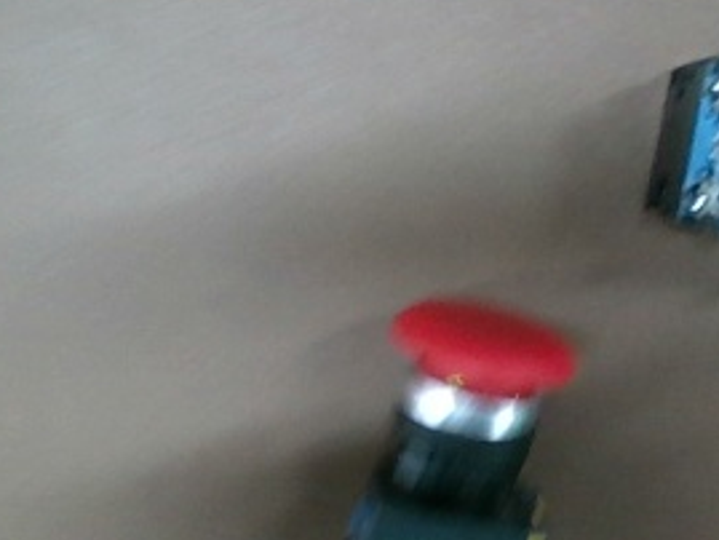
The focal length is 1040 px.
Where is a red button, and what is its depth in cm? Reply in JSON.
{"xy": [485, 348], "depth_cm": 21.0}
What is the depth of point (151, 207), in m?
0.227
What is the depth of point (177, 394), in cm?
23.0
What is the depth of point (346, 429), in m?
0.233
